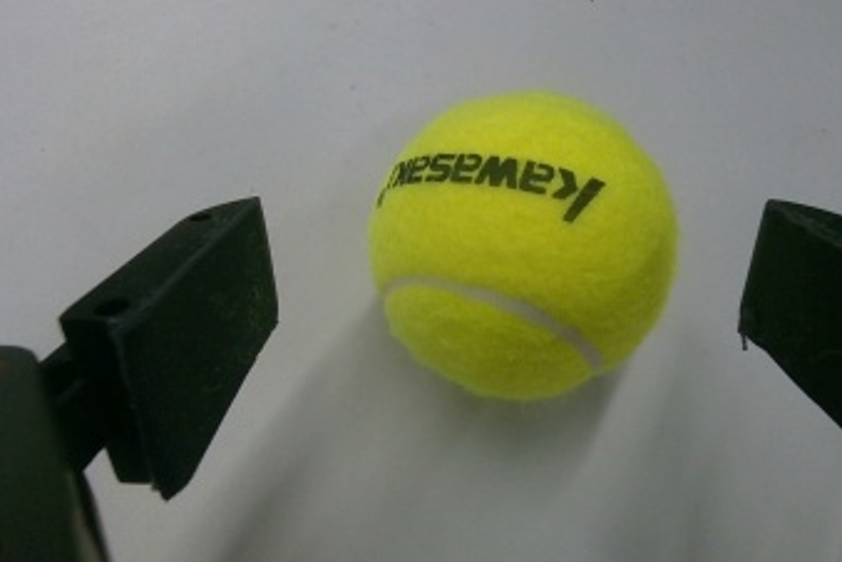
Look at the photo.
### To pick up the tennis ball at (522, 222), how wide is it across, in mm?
60

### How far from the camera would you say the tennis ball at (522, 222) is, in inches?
3.5

